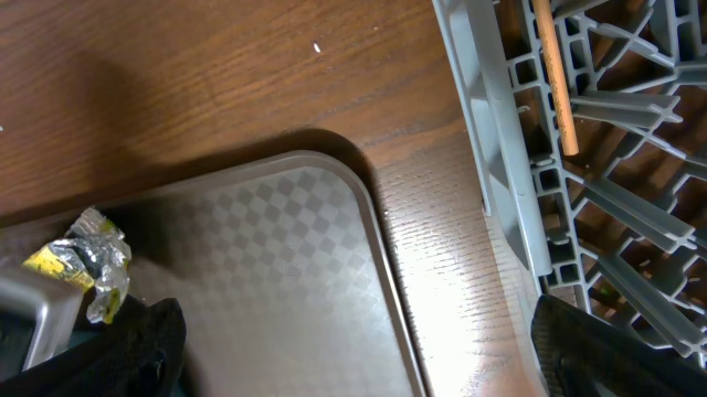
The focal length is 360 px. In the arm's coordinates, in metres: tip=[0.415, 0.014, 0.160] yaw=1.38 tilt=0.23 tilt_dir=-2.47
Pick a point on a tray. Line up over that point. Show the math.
Tray: at (254, 236)
Going straight down, the gripper lands at: (393, 181)
Error right in the image ≈ -0.110 m
Error up in the image ≈ -0.052 m
Image right, in the arm's axes = (cos(yaw), sin(yaw)) = (cos(1.38), sin(1.38)) = (0.190, 0.982)
Image up, in the arm's axes = (-sin(yaw), cos(yaw)) = (-0.982, 0.190)
Move = error right × image right + error up × image up = -0.110 × (0.190, 0.982) + (-0.052) × (-0.982, 0.190) = (0.030, -0.118) m
Target = tip + move = (0.415, 0.014) + (0.030, -0.118) = (0.445, -0.104) m
Length of the move = √(0.030² + (-0.118)²) = 0.122 m
Lined up before the move (within 0.02 m)? 0.122 ≥ 0.02, so no
